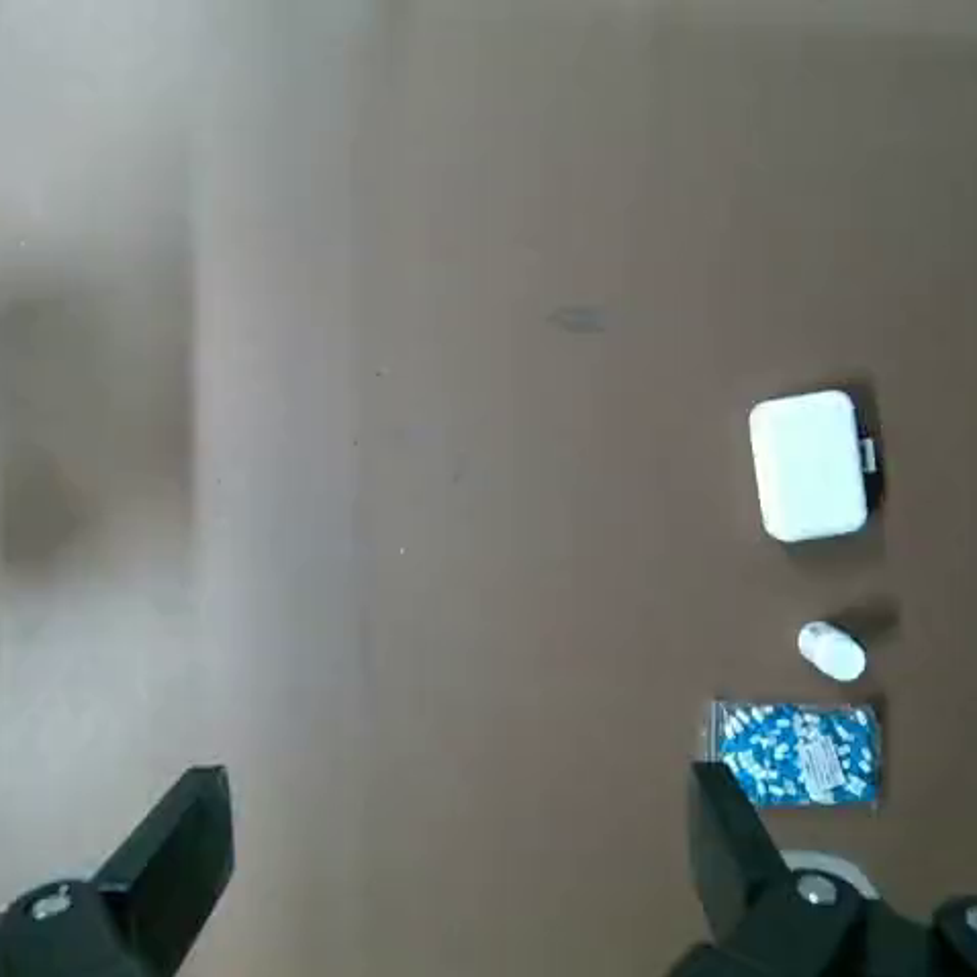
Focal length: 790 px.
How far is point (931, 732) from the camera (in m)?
0.64
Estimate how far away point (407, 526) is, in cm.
63.4
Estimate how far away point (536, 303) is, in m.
0.62
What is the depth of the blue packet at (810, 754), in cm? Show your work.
Physical span ≈ 13.8 cm
Endpoints: (708, 754), (879, 754)
Apparent span = 879 - 708 = 171 px
Distance = focal length * physical span / apparent span = 790 * 13.8 / 171 = 63.8 cm
